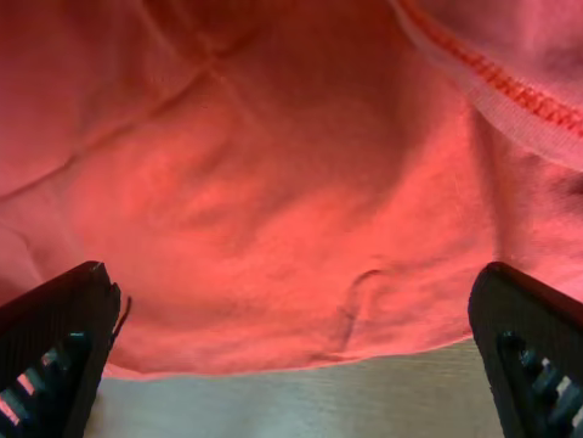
How far does the point at (528, 159) lie from the point of view of this shot? Roughly is fine. approx. 12 cm
Looking at this photo, what's the depth of the point at (482, 310)? Roughly is fine. approx. 9 cm
what depth is the point at (289, 290) at
Roughly is fine. approx. 17 cm
does the camera sit more than 6 cm from the point at (303, 125) yes
Which of the point at (346, 230) and the point at (516, 392) is at the greater distance from the camera? the point at (346, 230)
Give the depth of the point at (241, 145) relative to the camera. Roughly is fine. approx. 15 cm
need distance the point at (346, 230) to the point at (482, 310)
Roughly is fine. approx. 7 cm
